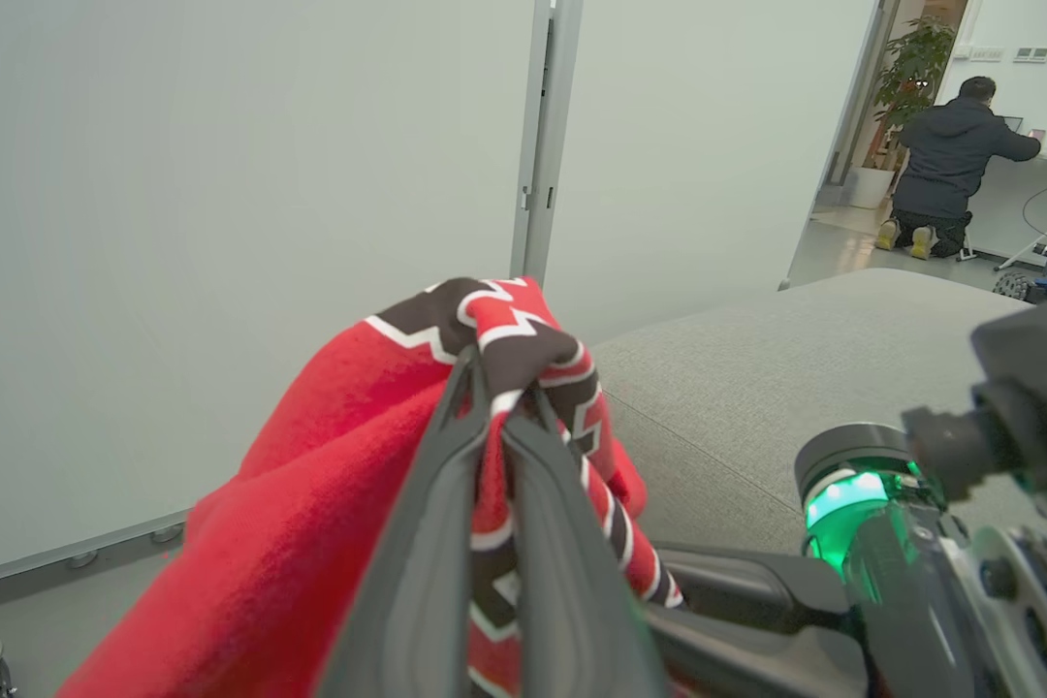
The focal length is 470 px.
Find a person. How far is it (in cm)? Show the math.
Location: (952, 165)
Endpoints: (884, 250), (992, 112)
Size in pixels = √((992 - 884)² + (250 - 112)²) = 175 px
Physical size ≈ 99.7 cm
Depth = focal length × physical size / size in pixels = 470 × 99.7 / 175 = 267.8 cm
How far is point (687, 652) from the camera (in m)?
0.108
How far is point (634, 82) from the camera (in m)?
0.783
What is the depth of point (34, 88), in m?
0.394
